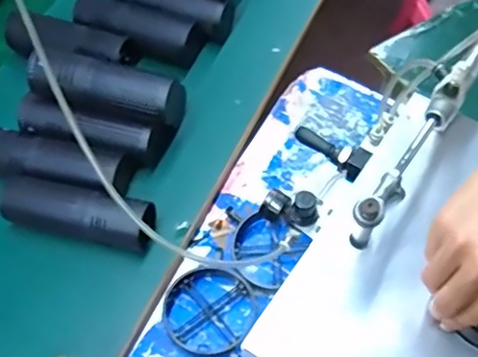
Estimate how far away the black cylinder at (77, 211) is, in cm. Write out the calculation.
Opposite edges: (0, 192), (155, 226)
Actual span ≈ 17.6 cm
Span in pixels = √((155 - 0)² + (226 - 192)²) = 159 px
Focal length ≈ 550 px
Depth = focal length × actual span / span in pixels = 550 × 17.6 / 159 = 60.9 cm
